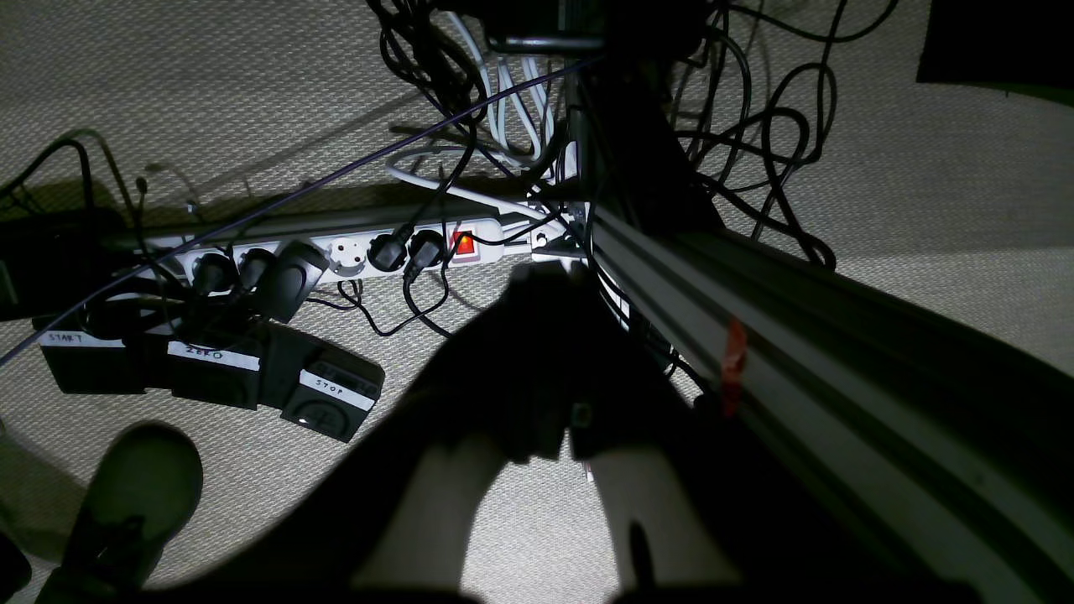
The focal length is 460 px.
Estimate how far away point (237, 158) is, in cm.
49.4
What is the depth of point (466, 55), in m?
0.463
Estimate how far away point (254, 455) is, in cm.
63.1
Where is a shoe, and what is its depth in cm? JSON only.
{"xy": [143, 493], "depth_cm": 58.2}
